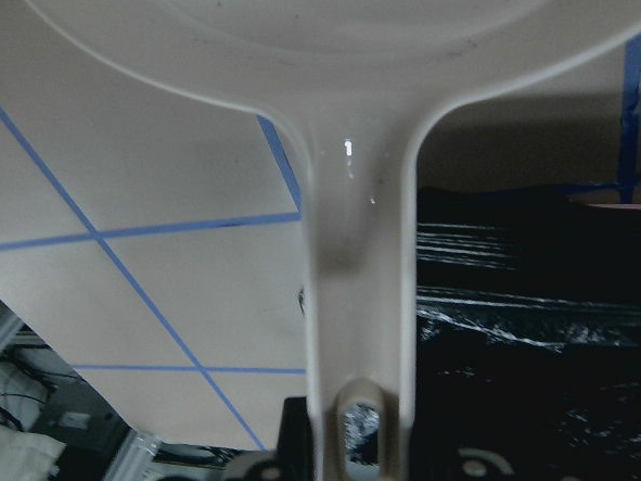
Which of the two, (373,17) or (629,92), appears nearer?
(373,17)

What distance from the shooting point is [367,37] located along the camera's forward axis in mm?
169

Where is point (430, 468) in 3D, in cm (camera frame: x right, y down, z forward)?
(2.7, 5.6, 12.4)

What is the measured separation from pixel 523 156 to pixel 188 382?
21.18 inches

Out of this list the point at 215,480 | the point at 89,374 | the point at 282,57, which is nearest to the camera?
the point at 215,480

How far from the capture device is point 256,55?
0.523 ft

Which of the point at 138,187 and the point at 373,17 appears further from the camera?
the point at 138,187

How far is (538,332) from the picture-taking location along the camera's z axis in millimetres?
299

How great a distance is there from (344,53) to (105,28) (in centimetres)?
7.4

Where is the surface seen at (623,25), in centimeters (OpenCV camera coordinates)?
(7.0, -5.0, 11.6)

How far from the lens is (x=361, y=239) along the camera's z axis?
12.7 centimetres

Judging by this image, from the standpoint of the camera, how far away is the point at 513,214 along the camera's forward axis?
0.345 m

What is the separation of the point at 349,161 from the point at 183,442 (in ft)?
2.772

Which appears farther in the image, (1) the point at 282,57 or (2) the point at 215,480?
(1) the point at 282,57

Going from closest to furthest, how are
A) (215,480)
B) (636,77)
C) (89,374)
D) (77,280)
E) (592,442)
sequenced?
1. (215,480)
2. (636,77)
3. (592,442)
4. (77,280)
5. (89,374)

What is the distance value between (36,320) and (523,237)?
2.071 feet

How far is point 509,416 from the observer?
1.505ft

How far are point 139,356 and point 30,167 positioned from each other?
30.5 cm

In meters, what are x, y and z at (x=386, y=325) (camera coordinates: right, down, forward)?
(0.017, 0.022, 0.129)

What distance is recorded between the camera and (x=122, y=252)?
524mm

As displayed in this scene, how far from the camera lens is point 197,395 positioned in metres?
0.715

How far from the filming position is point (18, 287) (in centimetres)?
62.5

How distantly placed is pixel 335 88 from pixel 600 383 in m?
0.399
